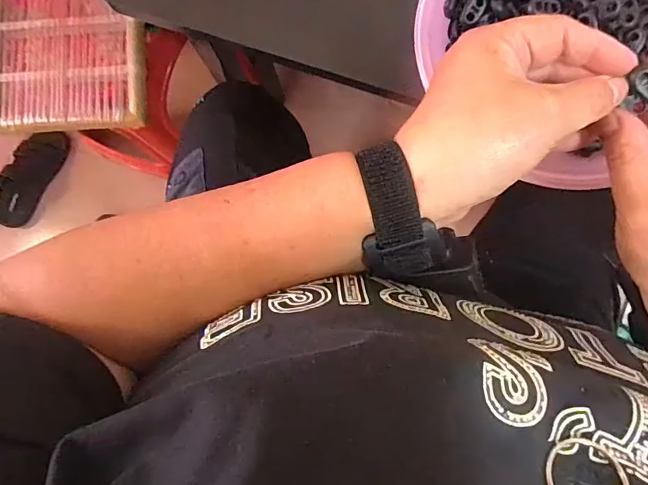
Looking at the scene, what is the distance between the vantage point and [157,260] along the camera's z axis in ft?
0.699

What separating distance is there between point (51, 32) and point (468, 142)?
67.8 cm

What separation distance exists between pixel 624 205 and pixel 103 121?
62.8cm

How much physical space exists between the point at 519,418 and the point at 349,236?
10.0cm

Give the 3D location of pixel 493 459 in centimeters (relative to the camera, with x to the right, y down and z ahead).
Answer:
(5.6, 7.2, 15.5)

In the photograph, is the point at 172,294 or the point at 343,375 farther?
the point at 172,294

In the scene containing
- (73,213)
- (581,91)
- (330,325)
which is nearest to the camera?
(330,325)

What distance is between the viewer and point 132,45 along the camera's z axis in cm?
63.3

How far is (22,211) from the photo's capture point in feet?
3.506

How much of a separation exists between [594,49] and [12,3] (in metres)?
0.754

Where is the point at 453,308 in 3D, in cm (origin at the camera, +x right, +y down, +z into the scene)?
(6.1, 3.1, 21.5)

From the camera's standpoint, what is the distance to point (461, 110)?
0.198 metres

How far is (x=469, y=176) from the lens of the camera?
0.202 m

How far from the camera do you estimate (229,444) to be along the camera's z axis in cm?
12.5

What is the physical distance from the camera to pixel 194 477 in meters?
0.121

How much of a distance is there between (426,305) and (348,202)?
59 mm

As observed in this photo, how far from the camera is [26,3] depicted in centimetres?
63.5

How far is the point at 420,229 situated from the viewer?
20.9cm

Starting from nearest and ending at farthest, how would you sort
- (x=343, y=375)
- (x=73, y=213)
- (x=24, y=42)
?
(x=343, y=375), (x=24, y=42), (x=73, y=213)

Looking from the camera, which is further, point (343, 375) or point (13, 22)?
point (13, 22)

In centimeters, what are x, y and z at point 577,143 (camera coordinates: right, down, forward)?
(13.9, -5.5, 24.9)

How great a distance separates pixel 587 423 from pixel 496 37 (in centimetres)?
16.7

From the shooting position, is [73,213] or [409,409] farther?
[73,213]
